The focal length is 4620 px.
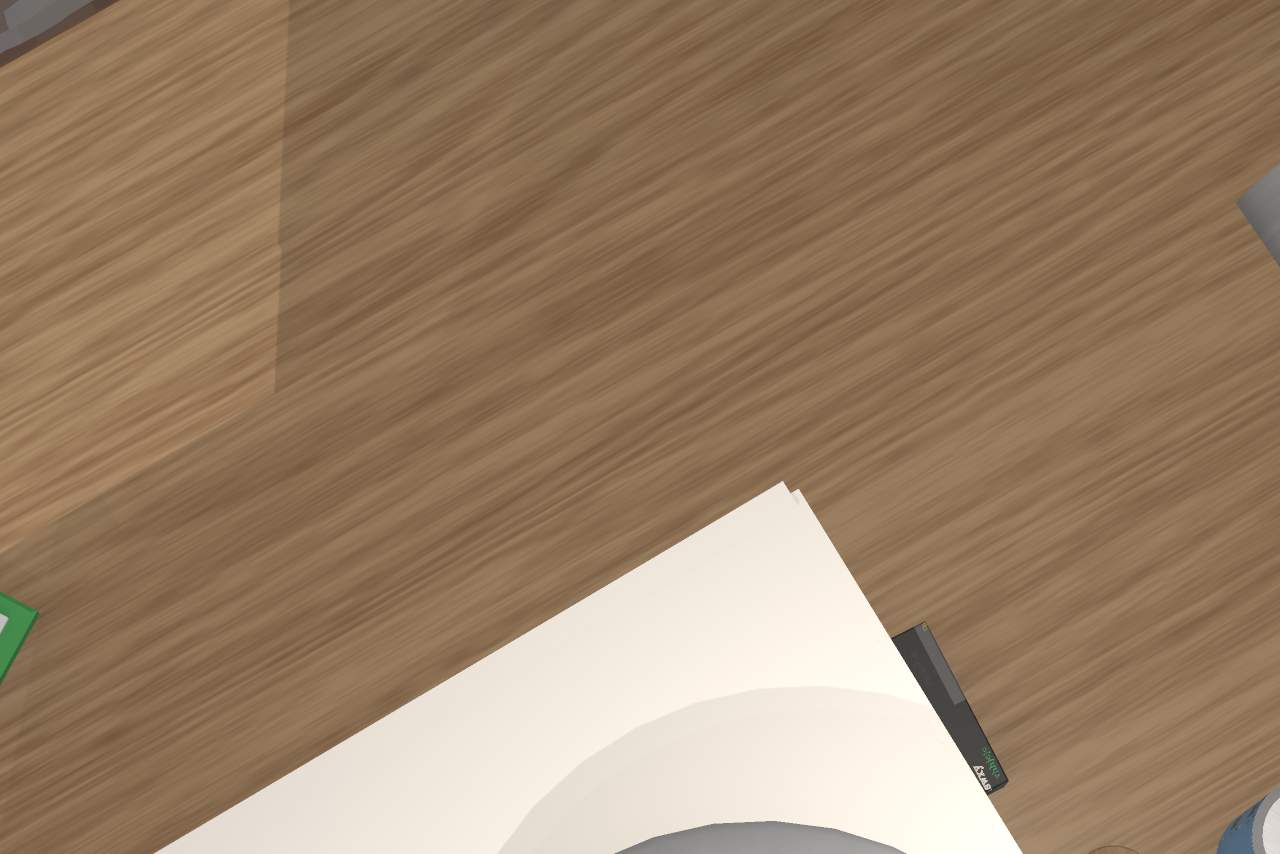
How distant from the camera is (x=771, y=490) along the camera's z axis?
1.672m

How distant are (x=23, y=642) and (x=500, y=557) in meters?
0.227

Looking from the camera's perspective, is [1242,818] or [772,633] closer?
[772,633]

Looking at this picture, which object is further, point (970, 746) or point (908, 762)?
point (970, 746)

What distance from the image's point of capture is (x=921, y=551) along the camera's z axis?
218.2 cm

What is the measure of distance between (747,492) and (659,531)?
0.046 metres

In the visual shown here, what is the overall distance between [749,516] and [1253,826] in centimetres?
44.9

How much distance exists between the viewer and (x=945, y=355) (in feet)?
7.214

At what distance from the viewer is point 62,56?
7.296 feet

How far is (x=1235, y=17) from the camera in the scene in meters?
2.230

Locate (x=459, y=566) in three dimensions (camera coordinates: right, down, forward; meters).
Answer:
(-0.085, 0.066, 2.180)

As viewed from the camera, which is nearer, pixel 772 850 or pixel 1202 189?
pixel 772 850

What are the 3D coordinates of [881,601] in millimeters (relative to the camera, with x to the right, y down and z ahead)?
(114, 82, 2177)

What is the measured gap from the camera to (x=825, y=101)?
87.45 inches

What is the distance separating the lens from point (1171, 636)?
2175mm

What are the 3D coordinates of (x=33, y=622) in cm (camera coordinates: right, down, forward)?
(-28.5, 9.2, 216.8)

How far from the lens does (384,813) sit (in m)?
1.651

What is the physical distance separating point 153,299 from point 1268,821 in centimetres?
58.6

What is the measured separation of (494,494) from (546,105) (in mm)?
191

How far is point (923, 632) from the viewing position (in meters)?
2.146

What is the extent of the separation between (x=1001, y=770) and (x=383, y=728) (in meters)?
0.546
